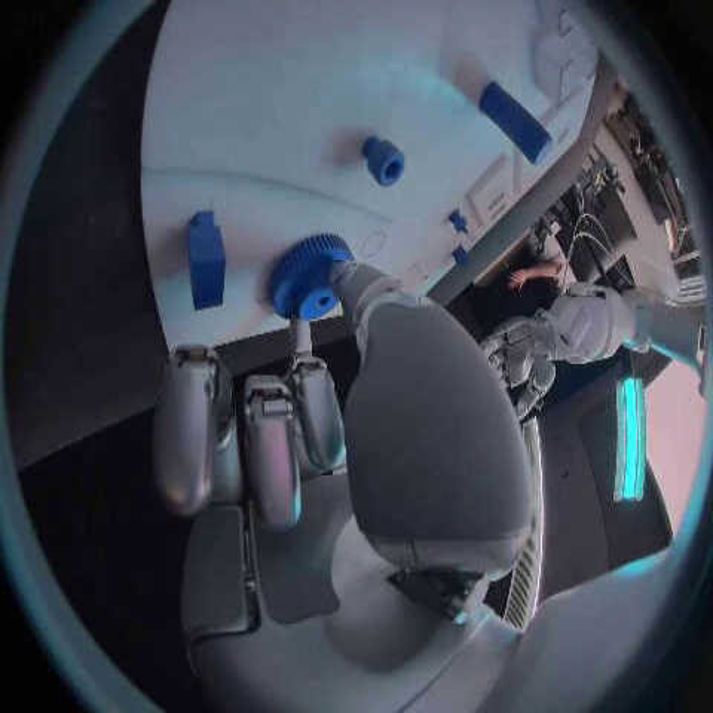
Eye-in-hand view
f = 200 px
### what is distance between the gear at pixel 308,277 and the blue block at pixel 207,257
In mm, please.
75 mm

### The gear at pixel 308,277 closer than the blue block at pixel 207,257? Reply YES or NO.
NO

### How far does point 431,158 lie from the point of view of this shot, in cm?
9.7 cm

